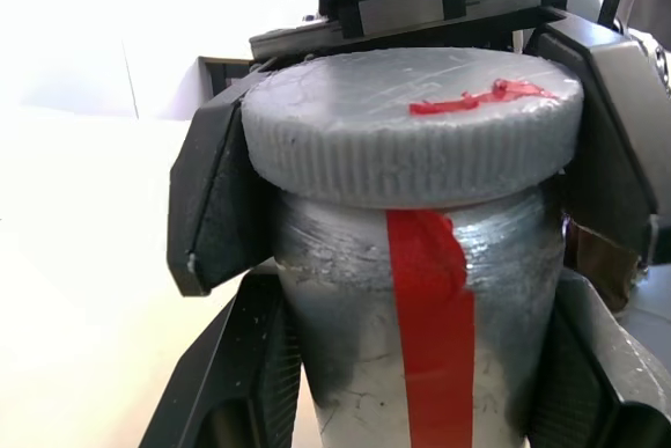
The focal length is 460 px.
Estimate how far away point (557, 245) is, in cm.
6.4
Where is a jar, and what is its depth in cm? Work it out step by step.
Position in the image: (429, 395)
Endpoints: (281, 279), (557, 279)
Apparent size = 557 − 281 = 276 px
Actual size ≈ 4.0 cm
Distance = focal length × actual size / apparent size = 460 × 4.0 / 276 = 6.7 cm
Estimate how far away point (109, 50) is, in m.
0.841
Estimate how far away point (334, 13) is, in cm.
10.2
